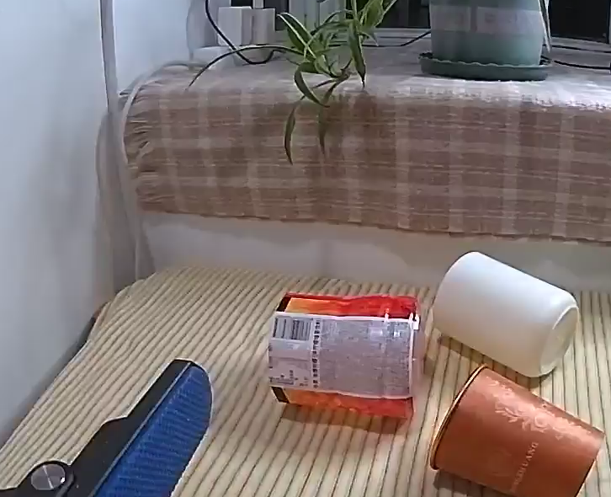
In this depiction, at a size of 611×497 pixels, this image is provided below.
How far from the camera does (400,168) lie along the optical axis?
0.453m

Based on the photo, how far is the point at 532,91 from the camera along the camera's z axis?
0.415m

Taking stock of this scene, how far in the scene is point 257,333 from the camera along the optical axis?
0.453 meters

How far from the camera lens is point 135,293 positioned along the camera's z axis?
0.536m

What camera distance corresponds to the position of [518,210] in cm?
43.5

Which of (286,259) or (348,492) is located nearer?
(348,492)

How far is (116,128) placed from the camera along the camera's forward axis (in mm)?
532

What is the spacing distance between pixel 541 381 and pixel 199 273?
0.368 meters

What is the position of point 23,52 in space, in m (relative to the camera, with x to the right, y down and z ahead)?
(-0.266, -0.167, 0.397)

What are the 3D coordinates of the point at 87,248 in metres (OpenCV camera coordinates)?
(-0.238, 0.003, 0.525)

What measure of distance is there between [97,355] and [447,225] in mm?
343

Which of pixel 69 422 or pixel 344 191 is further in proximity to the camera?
pixel 344 191

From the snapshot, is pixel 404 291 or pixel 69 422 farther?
pixel 404 291

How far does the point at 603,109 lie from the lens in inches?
14.70

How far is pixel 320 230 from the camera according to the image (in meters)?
0.515

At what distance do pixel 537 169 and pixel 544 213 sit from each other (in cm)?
4.3

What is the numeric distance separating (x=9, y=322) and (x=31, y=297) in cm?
3.7

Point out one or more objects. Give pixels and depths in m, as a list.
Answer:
- orange-labelled bottle (347, 355): 0.319 m
- white jar (507, 313): 0.350 m
- checked-cloth ledge (502, 170): 0.425 m
- potted plant (486, 14): 0.456 m
